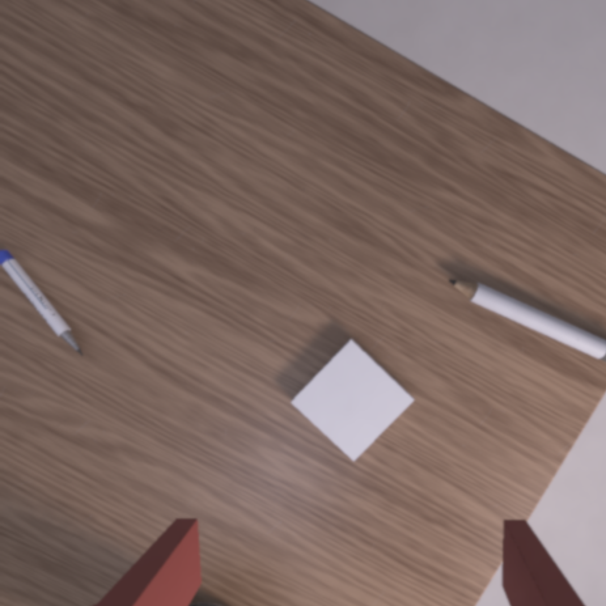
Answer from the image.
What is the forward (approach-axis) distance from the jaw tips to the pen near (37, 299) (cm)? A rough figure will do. 16 centimeters
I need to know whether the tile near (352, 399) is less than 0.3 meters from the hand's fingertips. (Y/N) Y
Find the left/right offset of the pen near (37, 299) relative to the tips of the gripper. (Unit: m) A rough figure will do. left 0.22 meters
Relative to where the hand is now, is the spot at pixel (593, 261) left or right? right
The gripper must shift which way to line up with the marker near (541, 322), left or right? right
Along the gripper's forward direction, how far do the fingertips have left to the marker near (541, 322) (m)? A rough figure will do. 0.17 meters
